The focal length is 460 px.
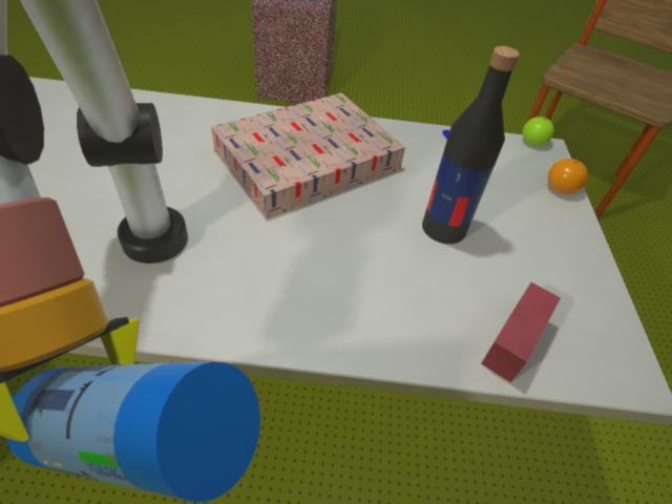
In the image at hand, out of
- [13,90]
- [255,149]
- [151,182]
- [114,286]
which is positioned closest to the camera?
[13,90]

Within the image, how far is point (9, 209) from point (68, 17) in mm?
187

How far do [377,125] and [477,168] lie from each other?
294 mm

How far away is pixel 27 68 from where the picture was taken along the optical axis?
89.40 inches

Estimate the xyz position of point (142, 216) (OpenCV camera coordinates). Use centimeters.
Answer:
(-26.6, -4.8, 63.0)

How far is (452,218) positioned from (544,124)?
38.2 cm

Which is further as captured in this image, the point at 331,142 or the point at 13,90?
the point at 331,142

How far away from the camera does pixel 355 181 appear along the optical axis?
82.1 cm

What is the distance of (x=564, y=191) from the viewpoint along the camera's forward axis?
0.840 meters

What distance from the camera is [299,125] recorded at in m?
0.856

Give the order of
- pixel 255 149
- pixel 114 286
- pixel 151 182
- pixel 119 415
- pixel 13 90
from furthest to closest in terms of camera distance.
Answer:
pixel 255 149, pixel 114 286, pixel 151 182, pixel 13 90, pixel 119 415

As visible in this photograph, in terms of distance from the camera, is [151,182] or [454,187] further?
[454,187]

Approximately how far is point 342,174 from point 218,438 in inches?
22.86

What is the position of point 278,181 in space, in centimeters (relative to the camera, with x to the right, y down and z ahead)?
(-9.3, -11.5, 74.4)

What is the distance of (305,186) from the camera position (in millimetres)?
756

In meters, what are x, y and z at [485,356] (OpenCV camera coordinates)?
(0.193, 0.135, 0.593)

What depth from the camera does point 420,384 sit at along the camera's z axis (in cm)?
58.2

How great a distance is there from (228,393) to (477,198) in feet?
1.707

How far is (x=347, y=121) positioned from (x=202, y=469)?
0.731 m

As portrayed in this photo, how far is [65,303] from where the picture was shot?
12.39 inches

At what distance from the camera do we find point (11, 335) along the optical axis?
298 millimetres

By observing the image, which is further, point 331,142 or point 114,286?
point 331,142

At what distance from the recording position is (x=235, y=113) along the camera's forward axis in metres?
0.960
